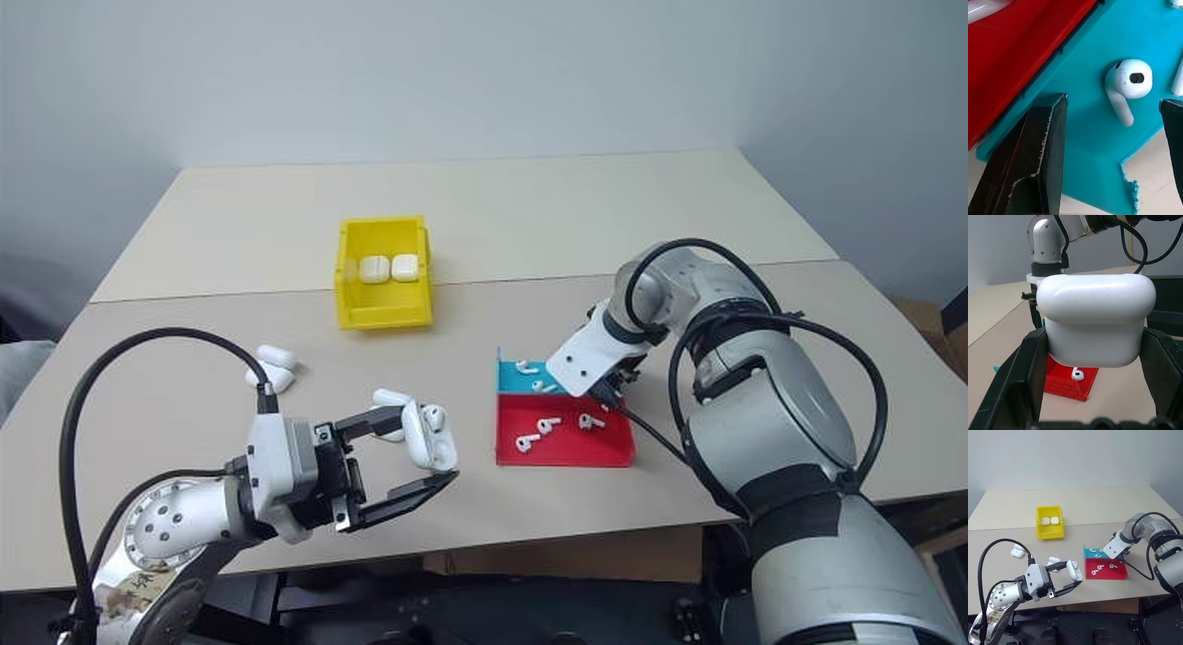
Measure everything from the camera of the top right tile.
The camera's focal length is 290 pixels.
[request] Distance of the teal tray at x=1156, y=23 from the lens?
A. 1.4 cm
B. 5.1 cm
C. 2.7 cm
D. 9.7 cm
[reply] D
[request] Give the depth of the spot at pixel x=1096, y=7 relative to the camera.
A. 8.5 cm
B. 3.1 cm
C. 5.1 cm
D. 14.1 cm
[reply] A
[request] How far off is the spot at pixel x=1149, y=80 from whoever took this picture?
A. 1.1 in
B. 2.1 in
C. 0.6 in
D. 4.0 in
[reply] D
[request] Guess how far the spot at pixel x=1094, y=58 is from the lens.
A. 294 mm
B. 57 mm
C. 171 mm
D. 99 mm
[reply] D
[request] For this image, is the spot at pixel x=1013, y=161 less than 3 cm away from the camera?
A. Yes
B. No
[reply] B
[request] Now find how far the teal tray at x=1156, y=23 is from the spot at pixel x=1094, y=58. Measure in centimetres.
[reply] 2.5 cm
